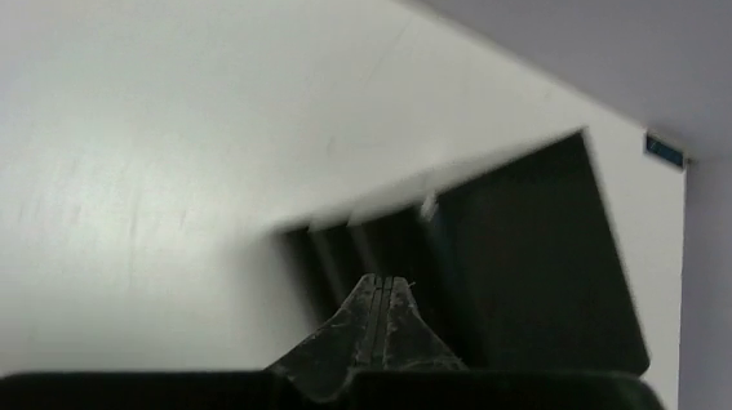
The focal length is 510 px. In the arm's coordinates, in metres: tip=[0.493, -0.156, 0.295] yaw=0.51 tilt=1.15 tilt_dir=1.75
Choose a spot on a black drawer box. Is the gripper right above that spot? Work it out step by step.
Black drawer box: pixel (542, 252)
Spot straight below the gripper: (182, 301)
Error right in the image ≈ 0.176 m
Error up in the image ≈ 0.030 m
Image right, in the arm's axes = (cos(yaw), sin(yaw)) = (cos(0.51), sin(0.51)) = (0.873, 0.488)
Image up, in the arm's axes = (-sin(yaw), cos(yaw)) = (-0.488, 0.873)
Move = error right × image right + error up × image up = 0.176 × (0.873, 0.488) + 0.030 × (-0.488, 0.873) = (0.139, 0.112) m
New position = tip + move = (0.493, -0.156) + (0.139, 0.112) = (0.632, -0.044) m
Distance to move = √(0.139² + 0.112²) = 0.179 m
Lined up (within 0.02 m)? 0.179 ≥ 0.02, so no
